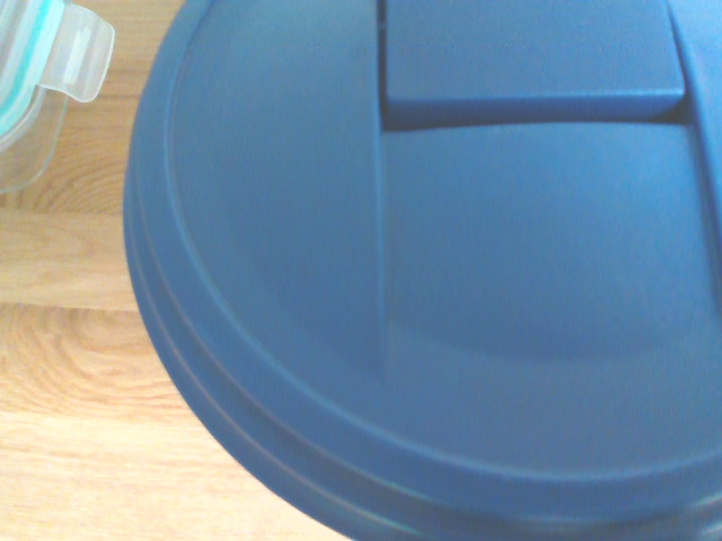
1. Checking: how far is the point at (x=54, y=247) from my camera right now?
346 mm
2. Which lies at the greater depth: the point at (x=163, y=28) or the point at (x=97, y=392)?
the point at (x=163, y=28)
3. So how far away from us is the point at (x=54, y=410) in this picture?
314 mm
4. What is the depth value of the point at (x=16, y=207)?
353 mm
5. What's the z-distance of the point at (x=53, y=319) from the camera?
331 mm
